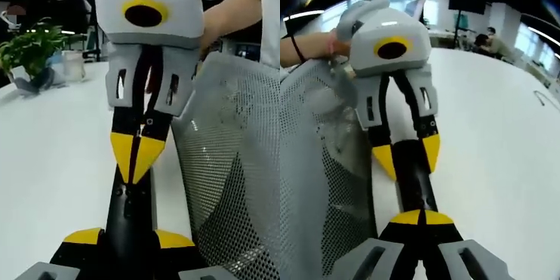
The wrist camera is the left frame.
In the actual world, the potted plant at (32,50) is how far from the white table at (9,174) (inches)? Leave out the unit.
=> 21.5
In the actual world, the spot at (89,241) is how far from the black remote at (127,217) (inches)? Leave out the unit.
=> 1.5
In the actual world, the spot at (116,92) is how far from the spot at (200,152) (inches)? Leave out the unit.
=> 5.6
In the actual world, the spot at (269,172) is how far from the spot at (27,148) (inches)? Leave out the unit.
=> 12.7
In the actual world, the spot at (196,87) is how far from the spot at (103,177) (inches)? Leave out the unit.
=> 8.5
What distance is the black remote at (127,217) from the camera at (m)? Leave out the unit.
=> 0.110
